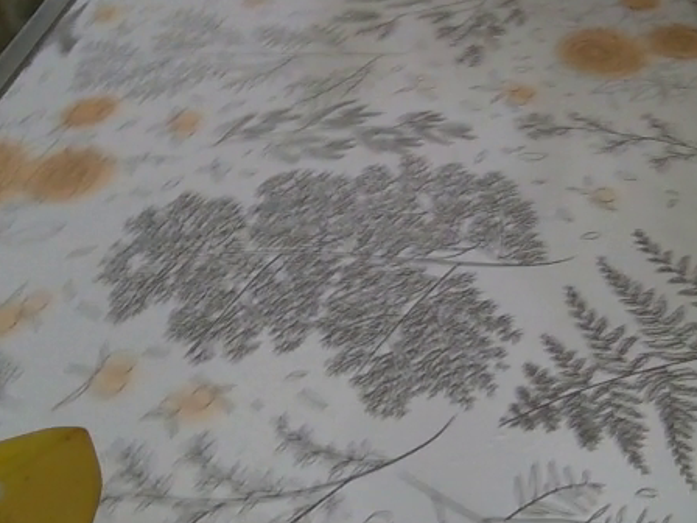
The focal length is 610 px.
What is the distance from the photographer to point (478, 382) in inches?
7.15

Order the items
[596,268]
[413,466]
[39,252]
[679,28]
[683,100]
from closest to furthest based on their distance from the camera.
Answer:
[413,466], [596,268], [39,252], [683,100], [679,28]

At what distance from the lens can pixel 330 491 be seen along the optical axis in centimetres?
16.6

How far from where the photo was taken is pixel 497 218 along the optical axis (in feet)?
0.72

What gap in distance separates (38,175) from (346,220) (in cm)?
13.0

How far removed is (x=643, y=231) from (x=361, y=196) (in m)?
0.10

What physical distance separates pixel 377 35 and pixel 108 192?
14.8 centimetres

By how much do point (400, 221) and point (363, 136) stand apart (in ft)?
0.16

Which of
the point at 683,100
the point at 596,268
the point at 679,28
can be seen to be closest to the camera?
the point at 596,268

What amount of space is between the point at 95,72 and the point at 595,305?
24.8 cm

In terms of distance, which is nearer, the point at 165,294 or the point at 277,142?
the point at 165,294

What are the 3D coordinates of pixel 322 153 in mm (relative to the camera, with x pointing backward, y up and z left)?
(-247, 44, 10)

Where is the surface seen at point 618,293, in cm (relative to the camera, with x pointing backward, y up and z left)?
(-19.5, -1.1, -8.9)

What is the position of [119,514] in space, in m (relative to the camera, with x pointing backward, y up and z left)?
(-0.168, -0.067, 0.061)

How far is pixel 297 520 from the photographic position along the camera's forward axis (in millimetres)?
163

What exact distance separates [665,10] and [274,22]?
7.90 inches

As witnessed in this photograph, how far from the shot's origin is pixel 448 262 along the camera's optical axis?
0.686 feet

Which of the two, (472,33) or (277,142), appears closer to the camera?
(277,142)

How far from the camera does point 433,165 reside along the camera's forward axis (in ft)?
0.78

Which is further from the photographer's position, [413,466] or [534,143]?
[534,143]

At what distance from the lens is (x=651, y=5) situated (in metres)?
0.30

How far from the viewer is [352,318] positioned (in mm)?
199

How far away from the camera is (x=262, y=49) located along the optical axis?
29.4 centimetres
